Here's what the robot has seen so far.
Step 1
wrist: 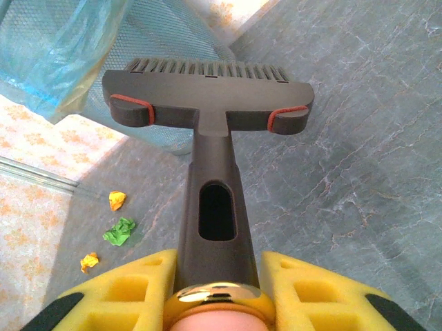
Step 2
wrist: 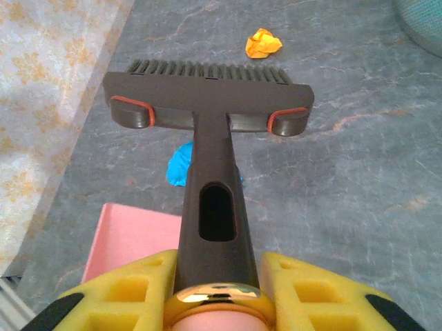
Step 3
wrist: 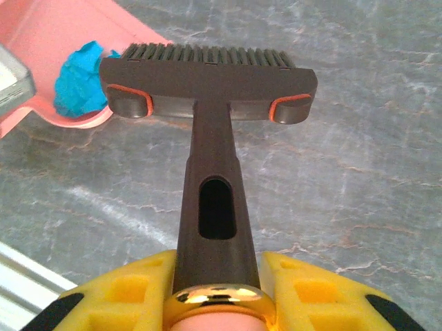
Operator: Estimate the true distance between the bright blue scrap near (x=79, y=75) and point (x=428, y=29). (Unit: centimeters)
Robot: about 33.3 cm
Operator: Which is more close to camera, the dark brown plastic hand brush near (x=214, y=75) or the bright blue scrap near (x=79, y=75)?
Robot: the dark brown plastic hand brush
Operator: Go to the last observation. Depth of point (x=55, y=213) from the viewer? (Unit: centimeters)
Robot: about 26.8 cm
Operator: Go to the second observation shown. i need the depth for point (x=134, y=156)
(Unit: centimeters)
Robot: about 44.4 cm
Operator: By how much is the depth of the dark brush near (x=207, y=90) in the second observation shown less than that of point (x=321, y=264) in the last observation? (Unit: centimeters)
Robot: 9.1 cm
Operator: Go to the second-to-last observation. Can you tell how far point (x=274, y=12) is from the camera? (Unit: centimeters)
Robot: about 39.2 cm
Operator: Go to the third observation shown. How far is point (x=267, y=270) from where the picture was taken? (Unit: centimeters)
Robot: about 7.9 cm
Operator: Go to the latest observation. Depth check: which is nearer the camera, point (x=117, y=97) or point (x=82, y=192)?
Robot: point (x=117, y=97)
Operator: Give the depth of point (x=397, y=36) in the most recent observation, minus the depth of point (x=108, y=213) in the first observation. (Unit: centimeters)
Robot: -34.3 cm
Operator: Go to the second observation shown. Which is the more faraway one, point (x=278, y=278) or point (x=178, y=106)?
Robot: point (x=178, y=106)
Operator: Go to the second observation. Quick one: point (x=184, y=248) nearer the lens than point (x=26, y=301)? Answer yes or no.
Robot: yes
